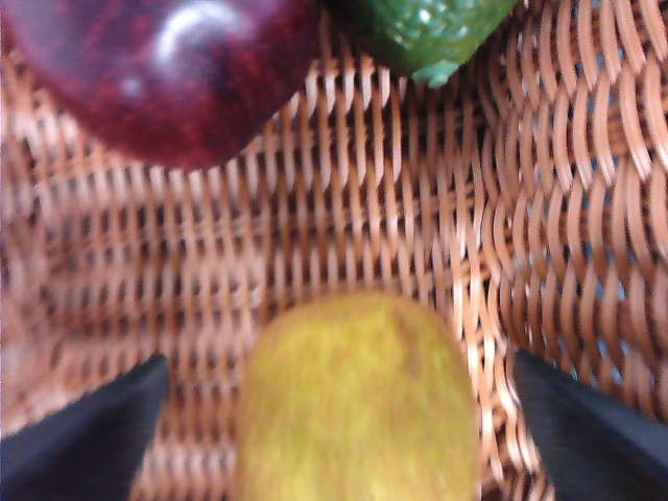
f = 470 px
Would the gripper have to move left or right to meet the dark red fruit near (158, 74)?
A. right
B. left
B.
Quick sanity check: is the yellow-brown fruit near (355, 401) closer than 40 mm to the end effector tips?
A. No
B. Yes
B.
